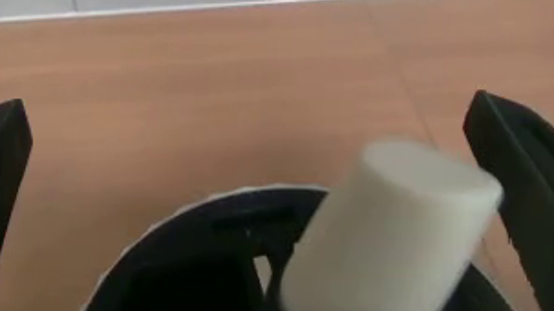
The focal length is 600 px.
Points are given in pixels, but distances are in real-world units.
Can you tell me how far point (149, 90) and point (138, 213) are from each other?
0.15m

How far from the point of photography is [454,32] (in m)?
0.67

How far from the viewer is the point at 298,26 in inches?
25.35

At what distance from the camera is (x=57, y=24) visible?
60.0 cm

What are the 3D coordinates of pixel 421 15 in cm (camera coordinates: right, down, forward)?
(16.2, -16.0, 69.1)

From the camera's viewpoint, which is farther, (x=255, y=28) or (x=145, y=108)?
(x=255, y=28)

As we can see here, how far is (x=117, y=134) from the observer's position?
0.50 metres

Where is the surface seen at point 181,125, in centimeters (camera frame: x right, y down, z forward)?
(-8.5, -2.7, 51.9)

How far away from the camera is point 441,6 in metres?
0.71

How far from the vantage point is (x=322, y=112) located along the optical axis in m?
0.55

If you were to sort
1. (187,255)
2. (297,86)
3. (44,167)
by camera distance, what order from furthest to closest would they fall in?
(297,86)
(44,167)
(187,255)

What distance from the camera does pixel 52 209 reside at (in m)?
0.44

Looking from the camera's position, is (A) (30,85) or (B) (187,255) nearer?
(B) (187,255)

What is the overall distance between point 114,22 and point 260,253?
47.4 cm

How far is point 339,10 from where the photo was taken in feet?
2.22

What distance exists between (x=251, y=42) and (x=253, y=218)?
0.42 meters

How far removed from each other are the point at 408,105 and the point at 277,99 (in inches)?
4.97
